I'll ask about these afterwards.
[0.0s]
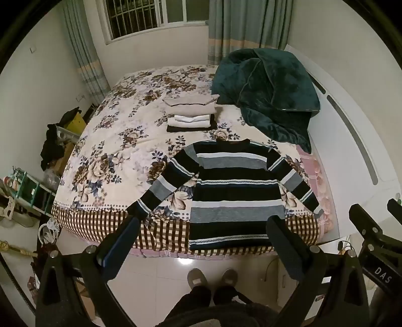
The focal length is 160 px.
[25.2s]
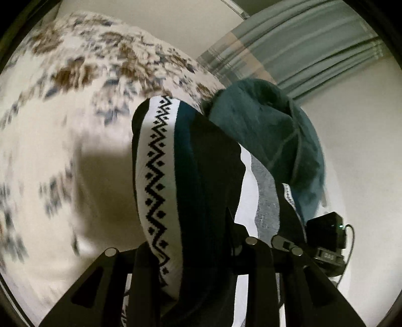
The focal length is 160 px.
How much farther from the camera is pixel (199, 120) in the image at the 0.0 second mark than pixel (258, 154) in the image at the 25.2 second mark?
320 mm

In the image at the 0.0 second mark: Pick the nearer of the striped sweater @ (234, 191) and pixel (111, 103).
The striped sweater @ (234, 191)

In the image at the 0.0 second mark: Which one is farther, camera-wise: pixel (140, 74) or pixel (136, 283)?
Pixel (140, 74)

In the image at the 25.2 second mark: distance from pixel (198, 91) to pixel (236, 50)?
491 mm

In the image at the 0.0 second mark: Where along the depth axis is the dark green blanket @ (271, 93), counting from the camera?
862 mm

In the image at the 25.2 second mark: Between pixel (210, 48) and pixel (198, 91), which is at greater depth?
Pixel (210, 48)

